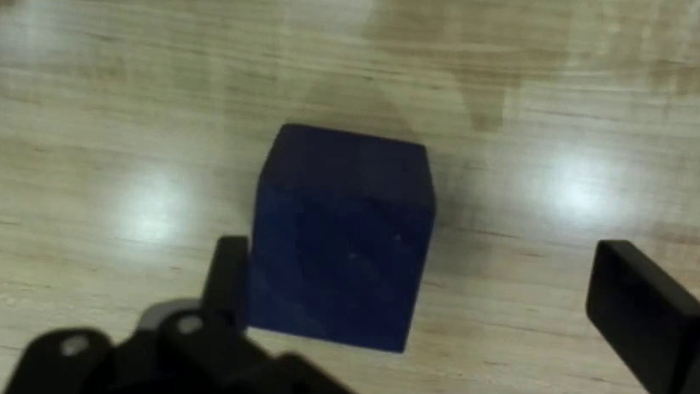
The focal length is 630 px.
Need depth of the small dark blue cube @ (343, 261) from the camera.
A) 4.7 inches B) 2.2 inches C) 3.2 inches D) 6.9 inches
D
